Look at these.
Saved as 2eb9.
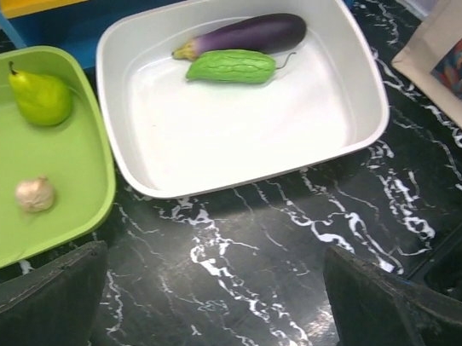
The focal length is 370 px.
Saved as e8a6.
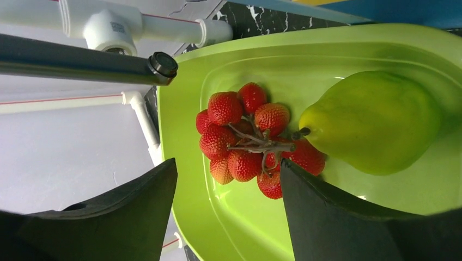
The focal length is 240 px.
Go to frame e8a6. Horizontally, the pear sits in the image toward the right.
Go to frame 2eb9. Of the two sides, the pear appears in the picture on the left.
